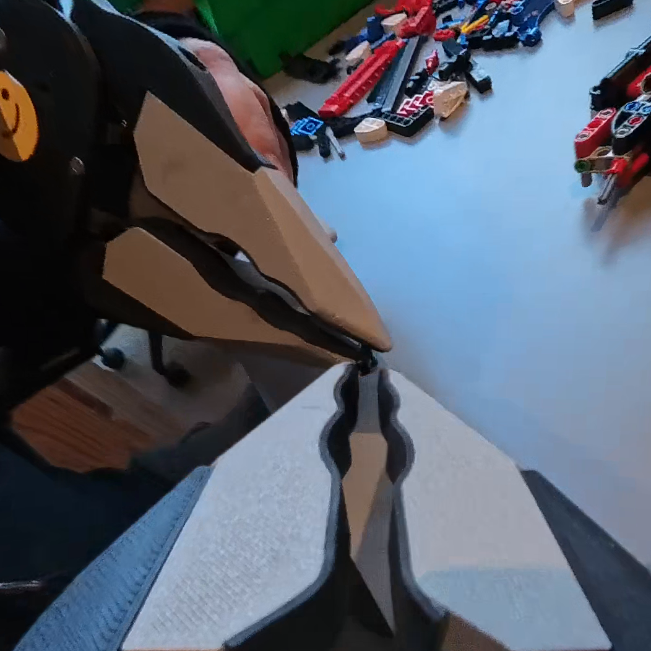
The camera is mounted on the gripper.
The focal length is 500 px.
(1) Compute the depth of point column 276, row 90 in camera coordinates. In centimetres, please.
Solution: The depth is 54.5 cm.
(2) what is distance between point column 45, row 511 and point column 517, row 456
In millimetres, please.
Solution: They're about 254 mm apart.
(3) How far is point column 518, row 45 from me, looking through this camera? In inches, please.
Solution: Close to 14.7 in.
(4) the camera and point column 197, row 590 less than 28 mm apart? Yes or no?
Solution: No
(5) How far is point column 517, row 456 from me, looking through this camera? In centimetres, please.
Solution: About 17.4 cm from the camera.
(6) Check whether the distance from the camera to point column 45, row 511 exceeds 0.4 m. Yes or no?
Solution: No
